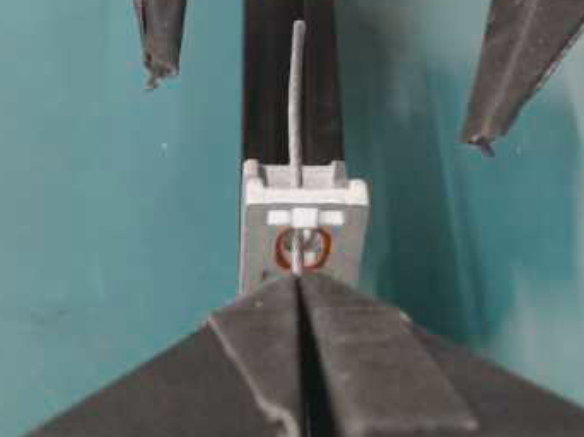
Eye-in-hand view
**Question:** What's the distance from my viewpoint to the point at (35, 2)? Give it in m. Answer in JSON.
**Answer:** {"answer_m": 0.284}

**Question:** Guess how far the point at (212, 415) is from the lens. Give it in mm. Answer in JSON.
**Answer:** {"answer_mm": 88}

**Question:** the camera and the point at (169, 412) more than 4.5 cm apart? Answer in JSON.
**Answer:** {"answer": true}

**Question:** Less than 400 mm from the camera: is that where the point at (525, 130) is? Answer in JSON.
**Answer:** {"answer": true}

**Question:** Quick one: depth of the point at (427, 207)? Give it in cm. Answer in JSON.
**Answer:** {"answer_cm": 25.2}

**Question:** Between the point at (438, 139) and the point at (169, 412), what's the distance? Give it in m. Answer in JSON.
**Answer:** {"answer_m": 0.185}

